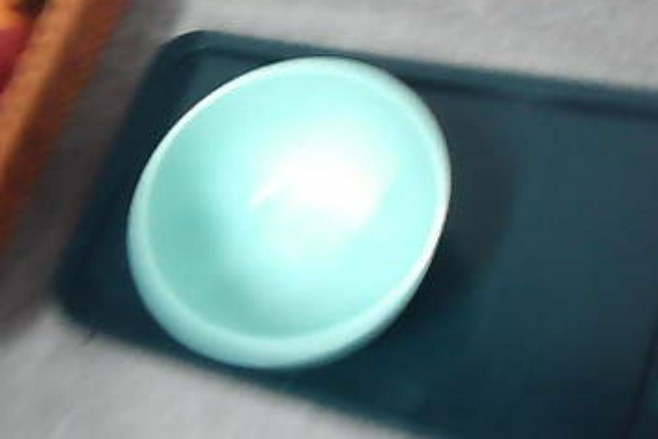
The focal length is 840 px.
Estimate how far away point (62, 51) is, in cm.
39.6
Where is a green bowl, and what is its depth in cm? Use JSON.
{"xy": [286, 217], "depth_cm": 37.4}
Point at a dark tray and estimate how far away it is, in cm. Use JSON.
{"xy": [541, 348], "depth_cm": 32.7}
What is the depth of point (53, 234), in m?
0.420
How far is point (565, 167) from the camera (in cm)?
35.1
